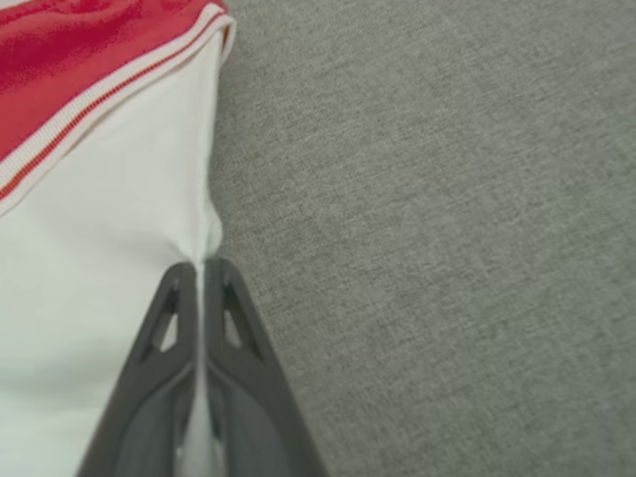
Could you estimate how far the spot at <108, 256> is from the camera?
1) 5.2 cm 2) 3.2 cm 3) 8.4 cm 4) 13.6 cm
4) 13.6 cm
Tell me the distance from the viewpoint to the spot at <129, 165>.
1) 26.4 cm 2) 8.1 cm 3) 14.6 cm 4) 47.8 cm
3) 14.6 cm
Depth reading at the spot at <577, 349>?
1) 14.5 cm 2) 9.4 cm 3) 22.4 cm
1) 14.5 cm
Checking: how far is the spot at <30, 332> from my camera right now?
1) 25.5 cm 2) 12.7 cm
2) 12.7 cm
